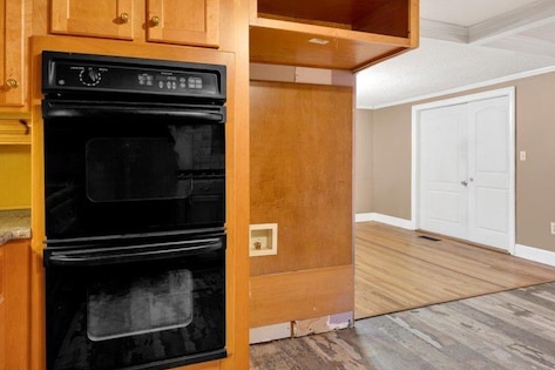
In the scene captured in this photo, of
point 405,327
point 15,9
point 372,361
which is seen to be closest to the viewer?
point 15,9

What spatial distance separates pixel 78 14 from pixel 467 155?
539 cm

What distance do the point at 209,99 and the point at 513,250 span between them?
464 centimetres

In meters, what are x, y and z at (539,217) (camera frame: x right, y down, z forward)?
(3.03, 0.38, 4.61)

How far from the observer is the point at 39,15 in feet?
5.29

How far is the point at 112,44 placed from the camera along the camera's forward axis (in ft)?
5.46

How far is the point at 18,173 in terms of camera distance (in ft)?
7.30

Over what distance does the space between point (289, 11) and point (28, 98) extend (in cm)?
154

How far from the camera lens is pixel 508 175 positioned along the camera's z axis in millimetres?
4987

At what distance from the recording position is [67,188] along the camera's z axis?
5.22 feet

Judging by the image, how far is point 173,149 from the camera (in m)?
1.72

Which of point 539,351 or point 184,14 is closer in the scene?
point 184,14

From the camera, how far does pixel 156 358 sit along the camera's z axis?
68.1 inches

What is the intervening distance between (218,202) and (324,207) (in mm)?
1112

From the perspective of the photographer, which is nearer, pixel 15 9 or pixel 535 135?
pixel 15 9

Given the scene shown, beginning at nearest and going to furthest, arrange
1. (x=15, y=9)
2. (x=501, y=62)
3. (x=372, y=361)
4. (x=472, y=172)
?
(x=15, y=9) → (x=372, y=361) → (x=501, y=62) → (x=472, y=172)

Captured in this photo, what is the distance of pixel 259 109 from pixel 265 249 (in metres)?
0.89

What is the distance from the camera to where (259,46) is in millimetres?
2185

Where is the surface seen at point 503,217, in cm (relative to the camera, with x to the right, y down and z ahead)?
(290, 42, 512)

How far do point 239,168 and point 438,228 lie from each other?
17.2 ft

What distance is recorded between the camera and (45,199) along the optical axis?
1588mm

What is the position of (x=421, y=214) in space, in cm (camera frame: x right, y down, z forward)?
(238, 48, 663)

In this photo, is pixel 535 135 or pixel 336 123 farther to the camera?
pixel 535 135
